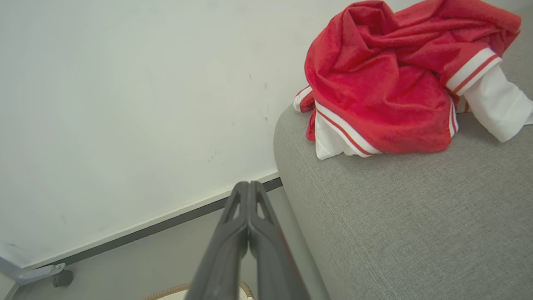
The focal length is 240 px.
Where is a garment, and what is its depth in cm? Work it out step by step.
Pixel: (394, 64)
Endpoints: (408, 8), (425, 151)
Span in pixels = √((425 − 408)² + (151 − 8)²) = 144 px
Physical span ≈ 15.1 cm
Distance from the camera = focal length × physical span ÷ span in pixels = 240 × 15.1 ÷ 144 = 25.2 cm
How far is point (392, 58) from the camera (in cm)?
23.9
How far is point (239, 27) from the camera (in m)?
0.544
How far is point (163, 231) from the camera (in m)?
0.892
